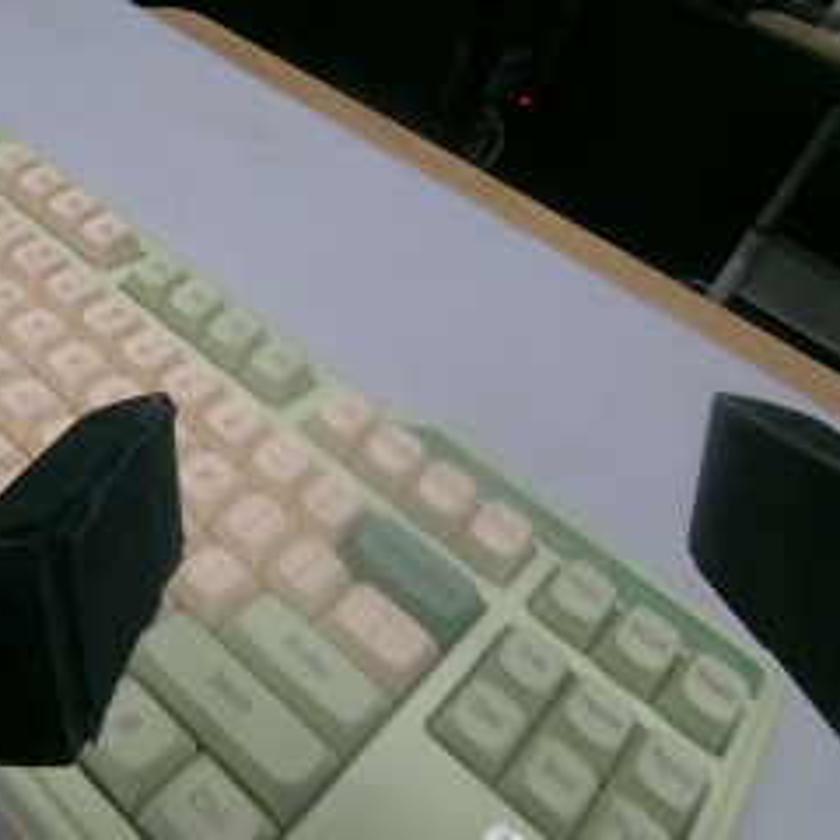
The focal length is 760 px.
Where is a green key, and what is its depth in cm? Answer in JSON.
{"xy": [334, 698], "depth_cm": 16.6}
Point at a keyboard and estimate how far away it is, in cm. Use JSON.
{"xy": [421, 673], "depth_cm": 18.0}
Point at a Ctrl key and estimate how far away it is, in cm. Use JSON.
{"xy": [183, 803], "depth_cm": 14.4}
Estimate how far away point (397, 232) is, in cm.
40.8
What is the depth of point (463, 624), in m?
0.189
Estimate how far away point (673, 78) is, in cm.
156.6
